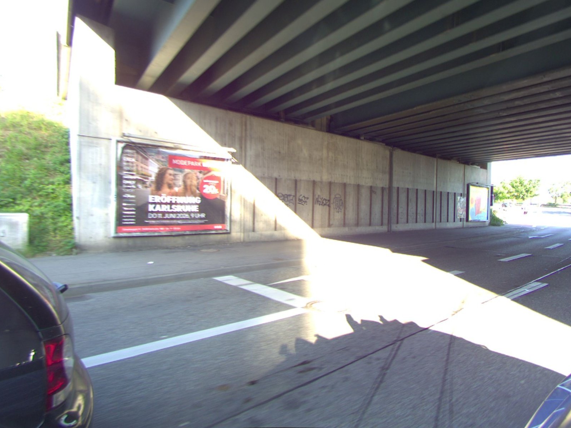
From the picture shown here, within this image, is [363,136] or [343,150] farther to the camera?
[363,136]

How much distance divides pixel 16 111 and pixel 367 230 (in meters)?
16.5

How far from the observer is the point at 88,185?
9.61m

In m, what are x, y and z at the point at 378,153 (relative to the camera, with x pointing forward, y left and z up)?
(18.43, -4.84, 3.01)

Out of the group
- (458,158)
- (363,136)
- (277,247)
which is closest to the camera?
(277,247)

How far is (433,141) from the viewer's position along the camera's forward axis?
66.8 feet

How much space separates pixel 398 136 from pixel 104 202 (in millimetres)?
15073

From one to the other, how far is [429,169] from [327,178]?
9.47m

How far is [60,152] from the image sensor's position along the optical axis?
13308 millimetres

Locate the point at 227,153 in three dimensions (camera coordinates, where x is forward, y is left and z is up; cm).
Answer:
(1230, 202, 203)

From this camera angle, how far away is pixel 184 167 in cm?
1127

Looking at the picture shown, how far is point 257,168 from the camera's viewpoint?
13.3m

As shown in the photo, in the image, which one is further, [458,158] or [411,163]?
[458,158]

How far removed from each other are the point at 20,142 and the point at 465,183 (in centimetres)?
2626

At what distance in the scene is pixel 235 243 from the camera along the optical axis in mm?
12133

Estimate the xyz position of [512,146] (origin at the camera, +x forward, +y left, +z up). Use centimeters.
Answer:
(2186, -1400, 403)

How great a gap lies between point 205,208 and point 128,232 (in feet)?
8.49

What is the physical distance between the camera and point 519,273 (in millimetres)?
8430

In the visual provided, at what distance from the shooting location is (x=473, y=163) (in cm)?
2665

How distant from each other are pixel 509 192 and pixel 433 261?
267 ft

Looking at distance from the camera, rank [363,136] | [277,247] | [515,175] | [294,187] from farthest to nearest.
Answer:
1. [515,175]
2. [363,136]
3. [294,187]
4. [277,247]

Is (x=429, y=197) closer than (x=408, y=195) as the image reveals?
No

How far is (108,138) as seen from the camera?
989 centimetres
